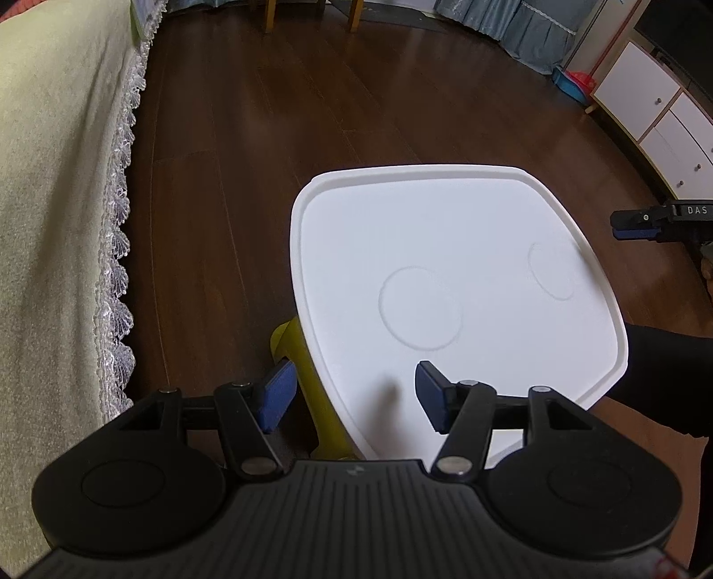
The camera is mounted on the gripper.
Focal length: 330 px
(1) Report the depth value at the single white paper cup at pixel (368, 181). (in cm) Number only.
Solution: can't see any single white paper cup
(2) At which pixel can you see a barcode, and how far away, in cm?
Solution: not in the image
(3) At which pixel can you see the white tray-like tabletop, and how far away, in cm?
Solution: (446, 232), 20.7 centimeters
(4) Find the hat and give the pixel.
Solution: hat not found
